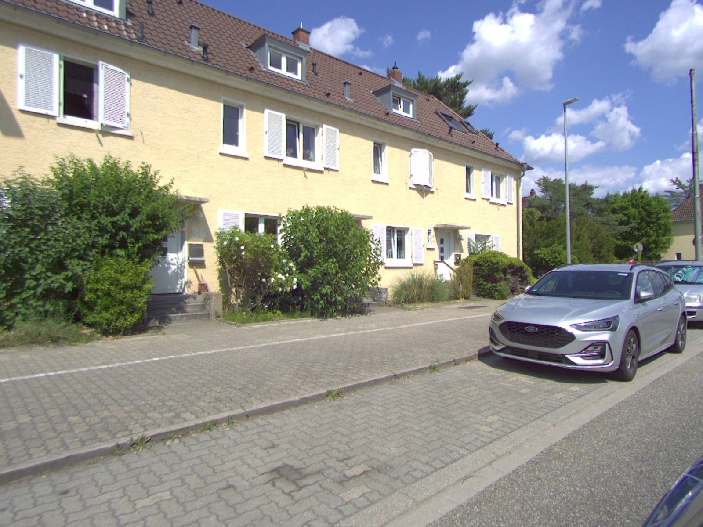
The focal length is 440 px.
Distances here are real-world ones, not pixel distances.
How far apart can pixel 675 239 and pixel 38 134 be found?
58476 mm

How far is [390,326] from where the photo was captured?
9.56 meters

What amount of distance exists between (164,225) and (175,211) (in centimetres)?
215

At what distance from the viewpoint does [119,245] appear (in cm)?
849

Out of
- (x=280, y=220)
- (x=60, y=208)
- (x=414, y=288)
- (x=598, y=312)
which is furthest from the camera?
(x=414, y=288)

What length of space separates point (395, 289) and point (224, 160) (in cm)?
696

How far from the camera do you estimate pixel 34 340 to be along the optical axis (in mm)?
7004

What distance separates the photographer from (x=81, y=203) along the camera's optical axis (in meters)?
8.14

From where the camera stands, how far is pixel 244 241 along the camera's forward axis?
10074mm

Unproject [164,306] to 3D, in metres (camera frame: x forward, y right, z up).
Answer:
(9.89, -4.27, -0.95)

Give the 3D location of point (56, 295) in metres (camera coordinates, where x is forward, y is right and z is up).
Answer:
(9.13, -6.21, -0.66)

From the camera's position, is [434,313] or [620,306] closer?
[620,306]

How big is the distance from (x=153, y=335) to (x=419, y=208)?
11306 mm

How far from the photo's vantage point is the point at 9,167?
28.4 feet

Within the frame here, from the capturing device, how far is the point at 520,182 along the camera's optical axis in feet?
71.2

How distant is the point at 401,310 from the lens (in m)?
12.9

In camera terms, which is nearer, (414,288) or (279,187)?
(279,187)

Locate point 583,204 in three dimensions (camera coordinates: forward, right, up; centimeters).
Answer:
(4552, 2408, 588)

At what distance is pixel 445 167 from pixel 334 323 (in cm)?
1039

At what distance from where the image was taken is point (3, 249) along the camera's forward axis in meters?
7.27

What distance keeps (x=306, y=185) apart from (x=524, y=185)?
13.2 meters

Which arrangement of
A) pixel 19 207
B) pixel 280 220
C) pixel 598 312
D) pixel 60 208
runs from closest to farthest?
pixel 598 312, pixel 19 207, pixel 60 208, pixel 280 220

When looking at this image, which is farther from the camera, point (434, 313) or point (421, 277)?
point (421, 277)
